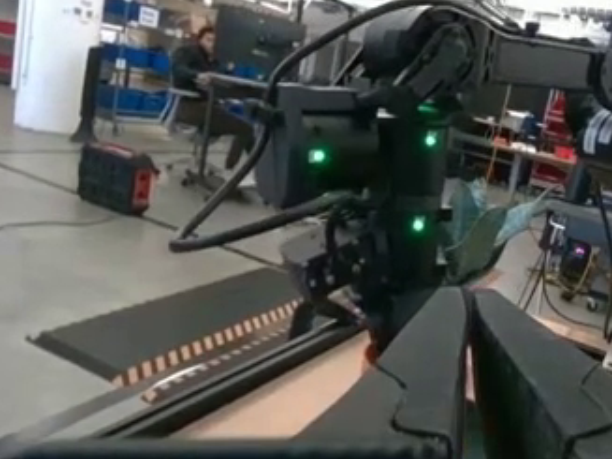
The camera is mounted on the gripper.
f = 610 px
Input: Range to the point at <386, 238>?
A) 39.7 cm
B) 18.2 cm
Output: A
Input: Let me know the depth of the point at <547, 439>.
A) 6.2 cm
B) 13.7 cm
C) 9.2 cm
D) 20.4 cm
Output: A
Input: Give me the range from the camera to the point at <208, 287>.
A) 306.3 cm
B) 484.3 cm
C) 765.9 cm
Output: A
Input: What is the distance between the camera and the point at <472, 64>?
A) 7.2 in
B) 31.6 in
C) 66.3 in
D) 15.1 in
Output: D
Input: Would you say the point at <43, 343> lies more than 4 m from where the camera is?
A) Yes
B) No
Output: B
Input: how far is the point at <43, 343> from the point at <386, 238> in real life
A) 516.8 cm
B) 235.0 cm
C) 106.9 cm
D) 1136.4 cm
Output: B
